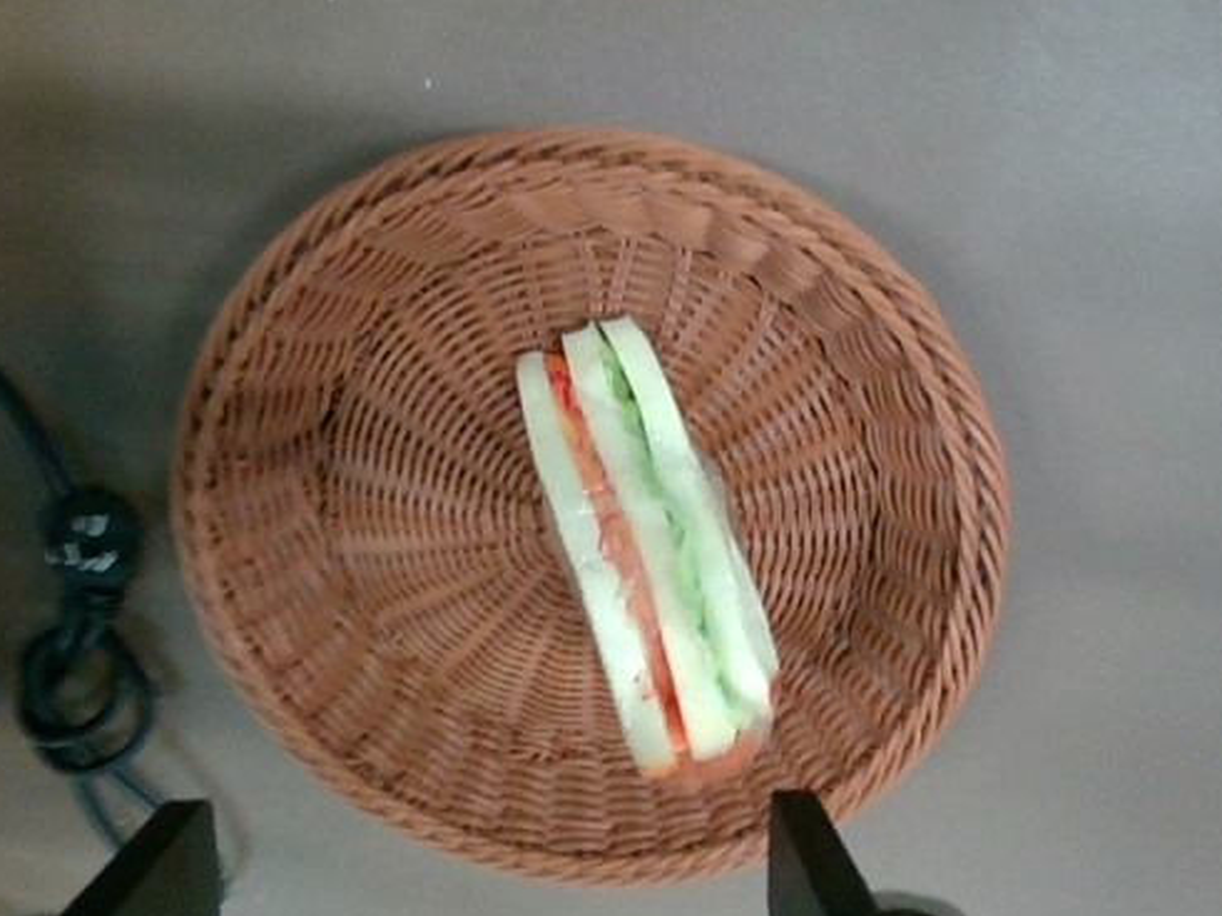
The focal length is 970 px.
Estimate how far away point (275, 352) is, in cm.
33.1
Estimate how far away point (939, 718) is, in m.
0.351
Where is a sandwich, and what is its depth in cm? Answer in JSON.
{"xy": [643, 561], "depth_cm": 29.0}
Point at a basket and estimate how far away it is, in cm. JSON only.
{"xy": [324, 576], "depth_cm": 39.2}
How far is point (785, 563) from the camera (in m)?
0.375
